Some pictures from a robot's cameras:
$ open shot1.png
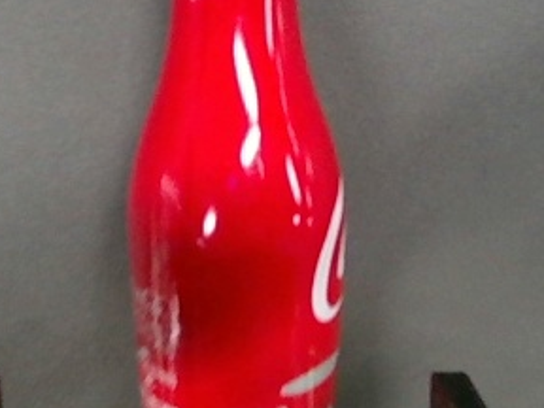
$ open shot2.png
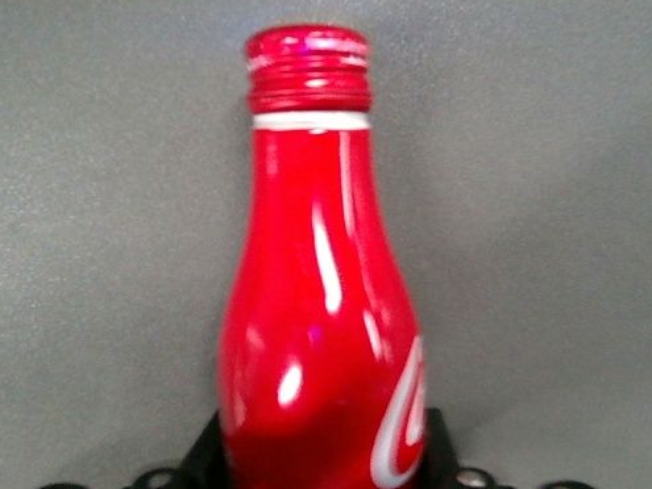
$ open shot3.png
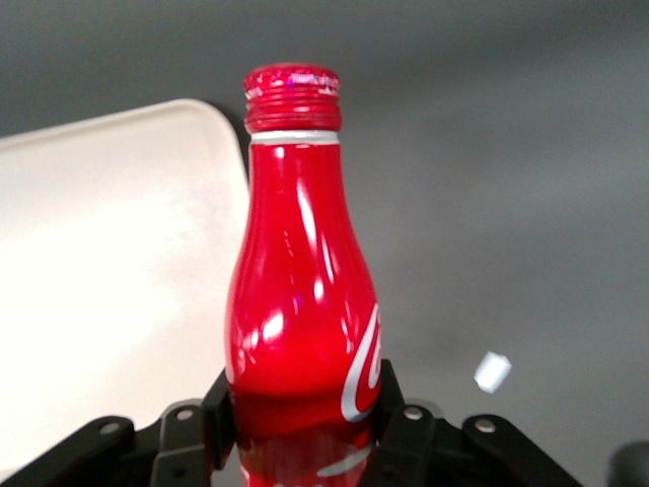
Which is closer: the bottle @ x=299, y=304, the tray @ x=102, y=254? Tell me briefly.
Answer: Of the bottle @ x=299, y=304 and the tray @ x=102, y=254, nearest the camera position is the bottle.
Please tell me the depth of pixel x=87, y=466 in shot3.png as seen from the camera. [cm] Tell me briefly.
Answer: From where the picture was taken, pixel x=87, y=466 in shot3.png is about 9.0cm away.
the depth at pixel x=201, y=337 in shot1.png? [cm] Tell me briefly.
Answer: The estimated depth of pixel x=201, y=337 in shot1.png from the camera is 15.5cm.
